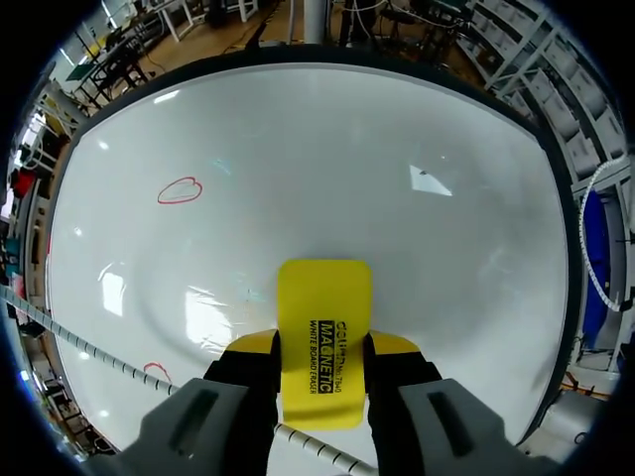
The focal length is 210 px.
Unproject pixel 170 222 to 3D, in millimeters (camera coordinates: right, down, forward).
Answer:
(-120, -16, 132)

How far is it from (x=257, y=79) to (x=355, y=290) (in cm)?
21.3

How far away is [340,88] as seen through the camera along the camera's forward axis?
157 millimetres

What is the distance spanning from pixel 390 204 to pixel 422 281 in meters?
0.059

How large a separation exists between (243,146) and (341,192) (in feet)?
0.282

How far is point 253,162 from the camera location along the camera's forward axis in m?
0.142

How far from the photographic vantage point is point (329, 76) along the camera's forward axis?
15.9cm

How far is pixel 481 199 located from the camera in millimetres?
146

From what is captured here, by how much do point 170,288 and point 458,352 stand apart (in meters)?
0.232

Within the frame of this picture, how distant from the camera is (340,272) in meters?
0.095

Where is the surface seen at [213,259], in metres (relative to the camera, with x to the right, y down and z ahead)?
(-0.075, 0.011, 0.130)

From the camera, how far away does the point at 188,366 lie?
116 millimetres

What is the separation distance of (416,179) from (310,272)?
11.2 centimetres

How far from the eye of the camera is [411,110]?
15.7cm

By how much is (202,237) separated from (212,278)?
0.030m

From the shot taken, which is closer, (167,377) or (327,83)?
(167,377)

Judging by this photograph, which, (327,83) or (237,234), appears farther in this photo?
(327,83)

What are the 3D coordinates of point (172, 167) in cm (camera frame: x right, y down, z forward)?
(-13.2, -6.6, 14.0)

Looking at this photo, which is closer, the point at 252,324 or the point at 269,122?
the point at 252,324

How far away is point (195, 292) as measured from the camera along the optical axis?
12.6 centimetres

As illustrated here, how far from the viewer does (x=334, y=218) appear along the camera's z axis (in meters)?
0.138
